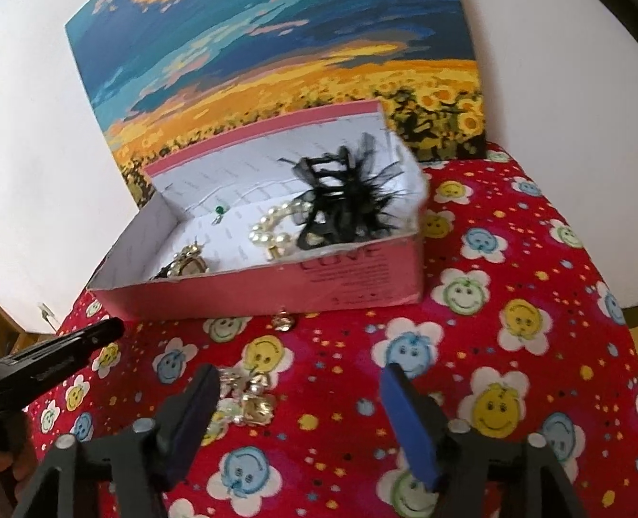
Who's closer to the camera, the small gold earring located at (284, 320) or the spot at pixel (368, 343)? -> spot at pixel (368, 343)
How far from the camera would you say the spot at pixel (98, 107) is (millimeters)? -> 301
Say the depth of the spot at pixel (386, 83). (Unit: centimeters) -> 27.1
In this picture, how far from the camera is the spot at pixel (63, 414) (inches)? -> 6.5
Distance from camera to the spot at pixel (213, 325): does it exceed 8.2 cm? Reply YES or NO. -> YES
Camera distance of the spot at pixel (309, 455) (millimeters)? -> 122
